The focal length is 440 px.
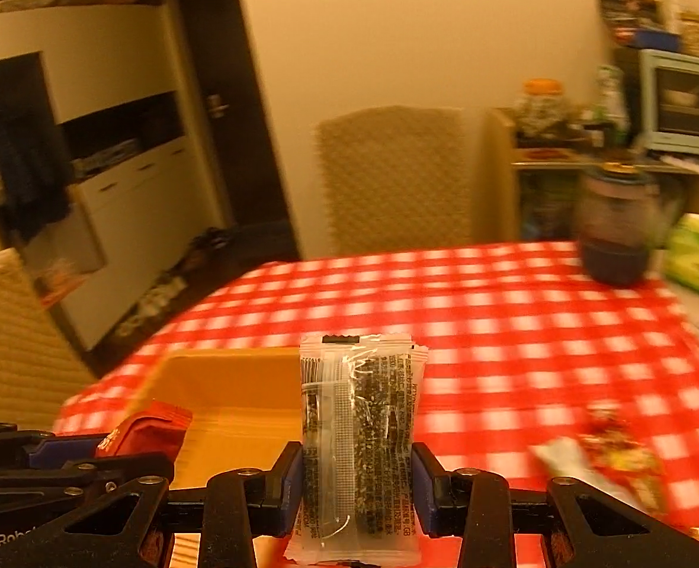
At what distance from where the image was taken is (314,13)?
4.261ft

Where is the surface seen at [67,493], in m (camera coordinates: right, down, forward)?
(-0.097, 0.067, 0.115)

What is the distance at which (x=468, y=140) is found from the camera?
139.8cm

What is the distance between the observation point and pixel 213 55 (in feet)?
9.673

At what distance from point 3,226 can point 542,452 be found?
8.335 ft

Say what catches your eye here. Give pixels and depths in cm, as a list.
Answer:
- red packet [150, 429]: 18.6 cm
- tray [233, 375]: 46.9 cm

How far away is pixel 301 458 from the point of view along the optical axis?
12.7 centimetres

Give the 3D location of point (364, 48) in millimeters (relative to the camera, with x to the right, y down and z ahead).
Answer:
(45, -791, 1331)

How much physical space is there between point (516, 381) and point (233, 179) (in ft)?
10.789

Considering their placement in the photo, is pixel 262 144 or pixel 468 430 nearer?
pixel 468 430

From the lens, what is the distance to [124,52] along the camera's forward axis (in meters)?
2.364

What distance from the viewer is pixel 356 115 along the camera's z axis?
1.238 metres

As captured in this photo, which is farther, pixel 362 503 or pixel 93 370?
pixel 93 370

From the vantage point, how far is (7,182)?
1705mm

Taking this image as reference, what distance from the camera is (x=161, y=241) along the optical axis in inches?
108.87

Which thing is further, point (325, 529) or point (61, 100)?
point (61, 100)

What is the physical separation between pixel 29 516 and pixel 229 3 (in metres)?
3.516

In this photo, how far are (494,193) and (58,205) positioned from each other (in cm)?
213.4
